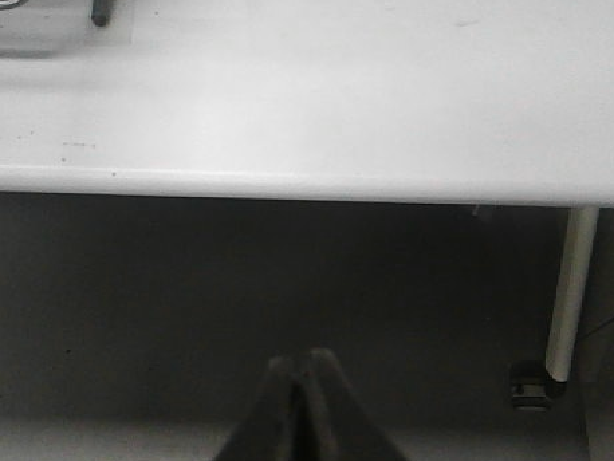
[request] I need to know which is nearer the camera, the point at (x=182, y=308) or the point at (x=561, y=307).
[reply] the point at (x=561, y=307)
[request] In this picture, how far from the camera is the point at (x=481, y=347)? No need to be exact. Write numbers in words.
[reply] one thousand one hundred thirty-seven millimetres
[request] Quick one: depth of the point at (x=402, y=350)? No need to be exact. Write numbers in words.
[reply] one thousand one hundred thirty-two millimetres
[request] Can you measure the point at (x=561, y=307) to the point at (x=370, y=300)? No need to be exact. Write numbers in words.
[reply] three hundred twenty-two millimetres
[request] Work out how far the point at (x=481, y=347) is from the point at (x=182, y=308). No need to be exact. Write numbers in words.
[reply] five hundred nineteen millimetres
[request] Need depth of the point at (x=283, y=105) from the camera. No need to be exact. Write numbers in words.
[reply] four hundred eighteen millimetres
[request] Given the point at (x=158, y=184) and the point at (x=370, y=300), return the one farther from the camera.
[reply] the point at (x=370, y=300)
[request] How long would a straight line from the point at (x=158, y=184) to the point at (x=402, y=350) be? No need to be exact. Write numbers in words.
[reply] eight hundred eleven millimetres
